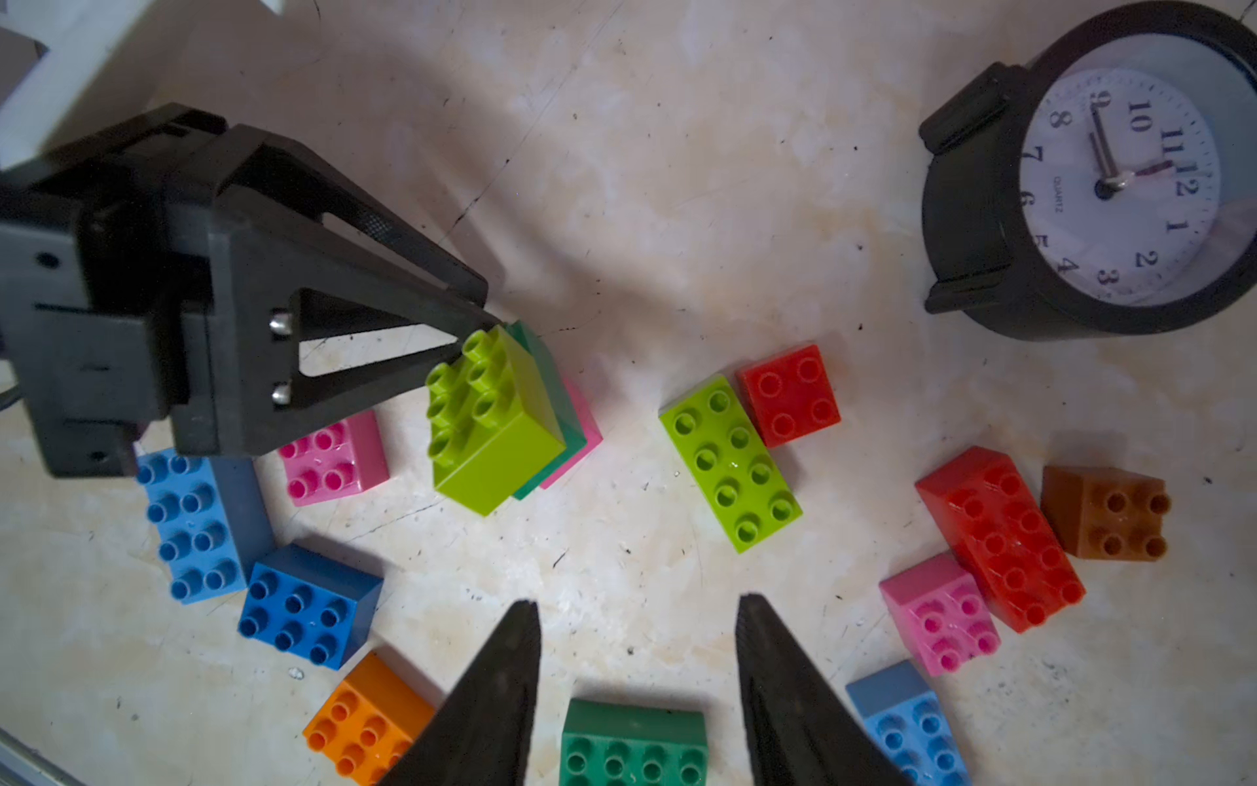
Prompt: To slide the blue brick at (207,511) toward the centre of the photo, which side of it should you push on, right or left?
Response: Left.

Prompt: Which side edge, left or right, could the orange brick at (368,724) reach with the shorter sideways trip?
Response: Left.

Prompt: To pass between the red four-stud block at (787,388) and the orange brick at (368,724) without going around either, which side of the orange brick at (368,724) should the fingers skim past, right or left?
Response: Right.

Prompt: If the frame were rotated by two half-turns, where would the blue brick at (207,511) sit relative to the red four-stud block at (787,388), left or right?
Response: Left.

